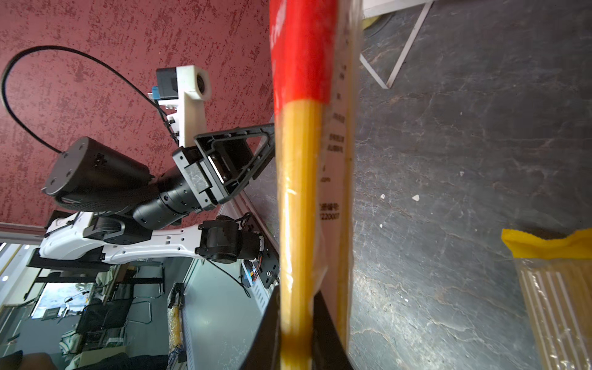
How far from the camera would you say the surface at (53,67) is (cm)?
That's 45cm.

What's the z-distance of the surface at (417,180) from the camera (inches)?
I'd estimate 12in.

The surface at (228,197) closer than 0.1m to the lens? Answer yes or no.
No.

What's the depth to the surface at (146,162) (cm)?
It's about 61cm away.

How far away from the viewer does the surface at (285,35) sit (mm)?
61mm or so.

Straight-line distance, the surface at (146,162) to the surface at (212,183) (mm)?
536mm

